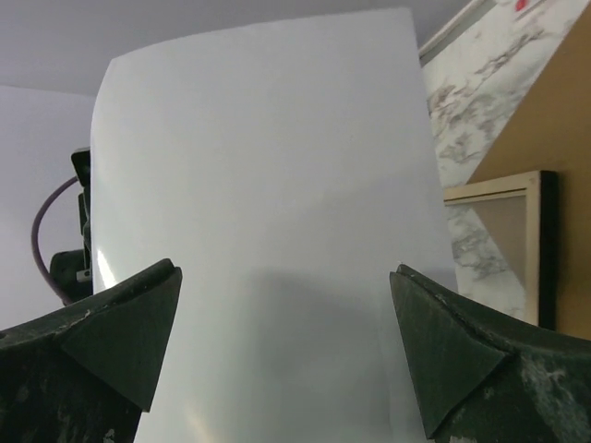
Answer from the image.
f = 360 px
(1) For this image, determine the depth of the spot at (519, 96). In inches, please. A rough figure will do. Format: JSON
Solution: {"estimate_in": 16}
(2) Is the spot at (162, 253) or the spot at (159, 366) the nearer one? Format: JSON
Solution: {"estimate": "spot at (159, 366)"}
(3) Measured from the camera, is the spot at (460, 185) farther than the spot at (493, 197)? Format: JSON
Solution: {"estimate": true}
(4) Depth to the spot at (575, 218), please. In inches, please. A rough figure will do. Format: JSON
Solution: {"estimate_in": 13}
